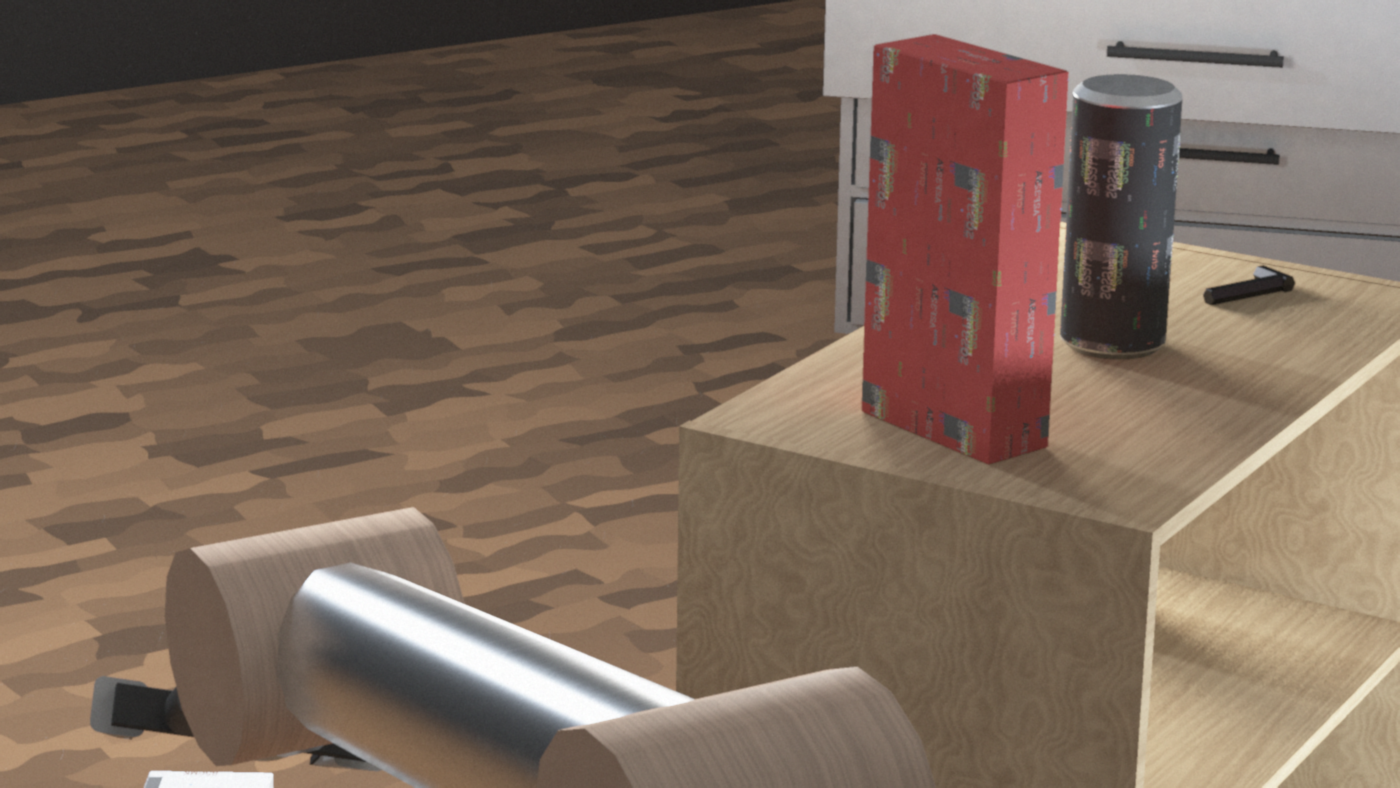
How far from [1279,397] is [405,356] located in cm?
190.1

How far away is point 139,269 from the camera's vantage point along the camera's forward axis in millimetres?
3581

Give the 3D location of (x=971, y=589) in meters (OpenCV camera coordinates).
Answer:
(0.121, 0.087, 1.390)

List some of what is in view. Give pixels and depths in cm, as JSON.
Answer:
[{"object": "can", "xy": [1120, 215], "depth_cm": 152.0}, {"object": "hex key", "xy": [1251, 287], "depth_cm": 164.3}]

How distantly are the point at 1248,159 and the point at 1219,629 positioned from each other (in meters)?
1.558

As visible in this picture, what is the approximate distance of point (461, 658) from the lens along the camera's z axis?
128.6 cm

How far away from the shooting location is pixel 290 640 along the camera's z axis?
4.628 feet

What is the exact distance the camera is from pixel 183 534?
283.4cm

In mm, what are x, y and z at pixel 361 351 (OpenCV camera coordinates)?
(-360, -45, 3320)

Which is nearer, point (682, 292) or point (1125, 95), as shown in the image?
point (1125, 95)

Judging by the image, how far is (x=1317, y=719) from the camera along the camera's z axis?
1.603m

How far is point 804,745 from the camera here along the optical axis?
1108 millimetres

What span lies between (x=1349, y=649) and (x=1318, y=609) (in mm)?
54

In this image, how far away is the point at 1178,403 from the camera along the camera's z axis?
4.888 ft

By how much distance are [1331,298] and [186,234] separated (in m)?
2.275

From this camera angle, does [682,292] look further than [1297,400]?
Yes

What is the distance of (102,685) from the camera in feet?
5.237

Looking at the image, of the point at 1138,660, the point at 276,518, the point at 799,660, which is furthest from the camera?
the point at 276,518
